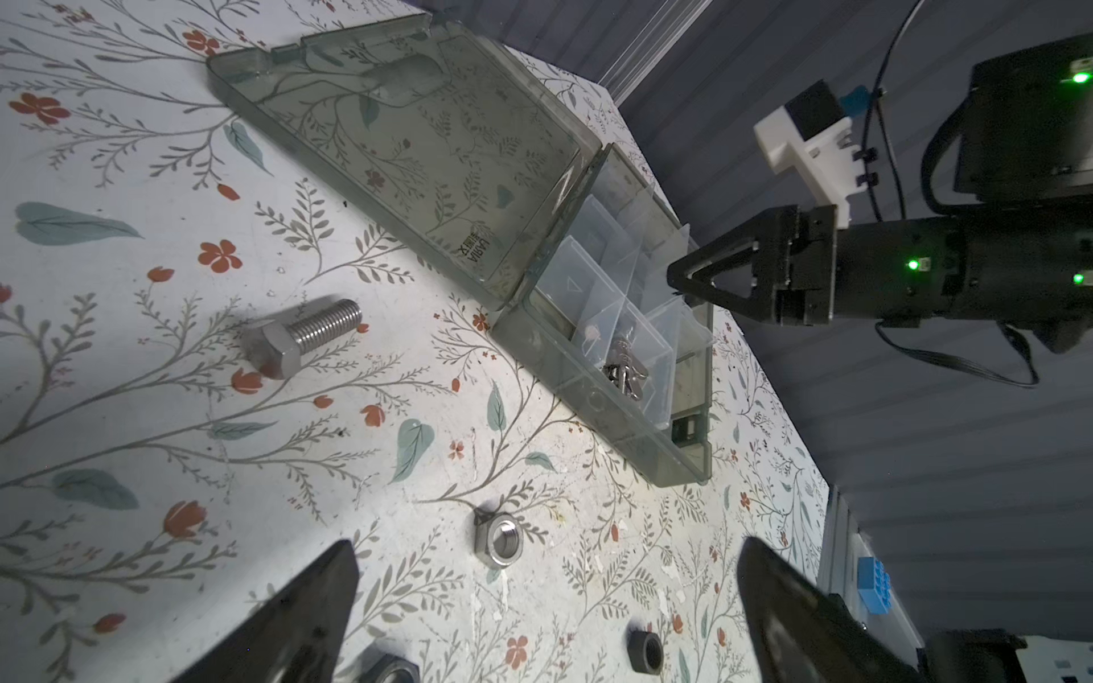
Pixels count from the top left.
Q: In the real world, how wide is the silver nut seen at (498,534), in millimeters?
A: The width of the silver nut seen at (498,534) is 27 millimeters.
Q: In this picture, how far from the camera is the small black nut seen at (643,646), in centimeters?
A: From the lens, the small black nut seen at (643,646) is about 24.0 centimeters away.
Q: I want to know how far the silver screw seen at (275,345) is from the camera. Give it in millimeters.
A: Seen from the camera, the silver screw seen at (275,345) lies at a depth of 162 millimeters.
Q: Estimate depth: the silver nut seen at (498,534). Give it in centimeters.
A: The distance from the camera to the silver nut seen at (498,534) is 20.9 centimeters.
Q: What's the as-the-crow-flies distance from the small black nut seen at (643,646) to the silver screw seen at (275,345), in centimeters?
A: In the real scene, the small black nut seen at (643,646) and the silver screw seen at (275,345) are separated by 26.1 centimeters, point to point.
